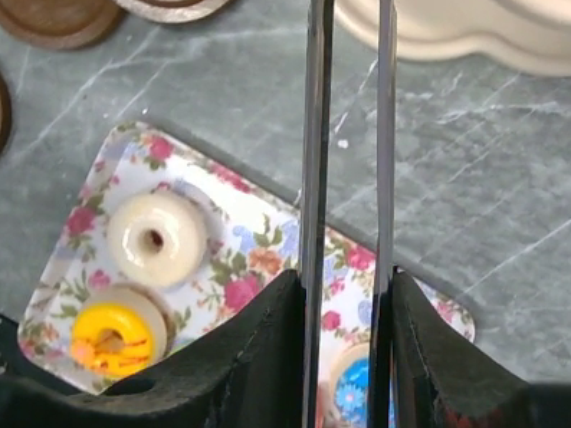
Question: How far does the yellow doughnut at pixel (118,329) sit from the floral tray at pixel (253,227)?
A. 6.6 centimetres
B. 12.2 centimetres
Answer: B

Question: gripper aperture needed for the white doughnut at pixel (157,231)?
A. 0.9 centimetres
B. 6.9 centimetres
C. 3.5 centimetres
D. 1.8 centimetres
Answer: B

